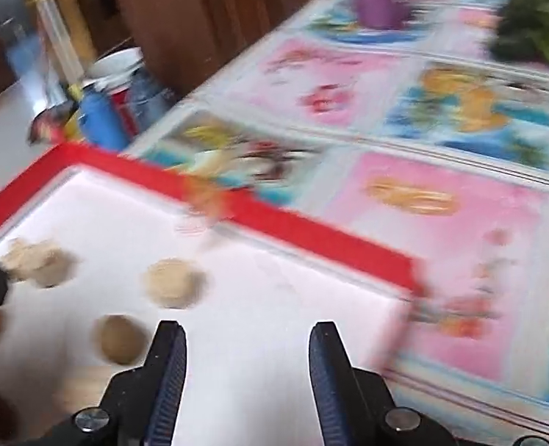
Operator: Estimate the camera's range to the spot at pixel (194,122). A rough figure will do.
Robot: about 344 mm
Operator: Which is nearer to the camera, would you say: the red-rimmed white tray at (311,227) or the spot at pixel (364,203)?
Robot: the red-rimmed white tray at (311,227)
Operator: How far would I have to move to get from the red-rimmed white tray at (311,227) to the spot at pixel (364,203) in a straight line? A rough figure will do.
Robot: about 60 mm
Operator: Judging from the image, how far is the spot at pixel (117,25) from the spot at pixel (379,23)? A rough figure will do.
Robot: about 1855 mm
